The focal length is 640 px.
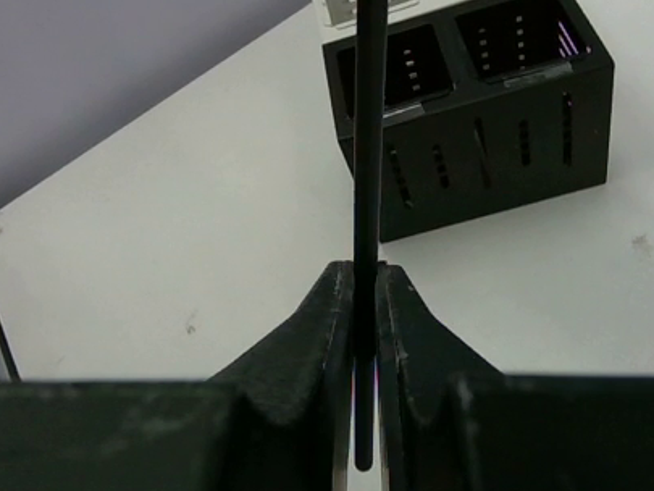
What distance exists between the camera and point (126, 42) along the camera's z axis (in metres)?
0.688

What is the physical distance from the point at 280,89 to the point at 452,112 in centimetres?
30.2

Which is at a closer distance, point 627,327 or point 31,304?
point 627,327

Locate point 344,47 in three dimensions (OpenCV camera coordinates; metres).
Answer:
(0.014, -0.150, 0.471)

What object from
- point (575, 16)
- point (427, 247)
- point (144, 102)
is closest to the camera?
point (575, 16)

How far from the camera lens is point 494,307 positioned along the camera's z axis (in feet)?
1.517

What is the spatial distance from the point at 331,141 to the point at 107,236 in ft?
0.762

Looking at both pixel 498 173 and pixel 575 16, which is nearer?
pixel 575 16

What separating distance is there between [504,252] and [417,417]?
0.439 meters

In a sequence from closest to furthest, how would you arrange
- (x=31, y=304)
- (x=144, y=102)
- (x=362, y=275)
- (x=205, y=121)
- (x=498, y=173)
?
1. (x=362, y=275)
2. (x=498, y=173)
3. (x=31, y=304)
4. (x=205, y=121)
5. (x=144, y=102)

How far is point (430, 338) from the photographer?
0.096 meters

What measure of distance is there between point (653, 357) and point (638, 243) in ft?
0.292

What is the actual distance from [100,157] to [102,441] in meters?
0.703

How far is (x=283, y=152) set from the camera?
61.3 centimetres

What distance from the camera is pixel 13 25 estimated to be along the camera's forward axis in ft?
2.020

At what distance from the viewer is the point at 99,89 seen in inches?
27.79

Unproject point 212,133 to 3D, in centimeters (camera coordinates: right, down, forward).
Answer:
(-11.8, -11.7, 66.1)

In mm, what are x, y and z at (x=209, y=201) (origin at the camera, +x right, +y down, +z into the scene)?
(-111, -43, 607)

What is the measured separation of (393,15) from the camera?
0.477 meters

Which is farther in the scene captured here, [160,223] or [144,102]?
[144,102]

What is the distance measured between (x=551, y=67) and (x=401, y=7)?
0.136 m

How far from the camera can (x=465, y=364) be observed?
0.287ft

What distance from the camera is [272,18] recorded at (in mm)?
767
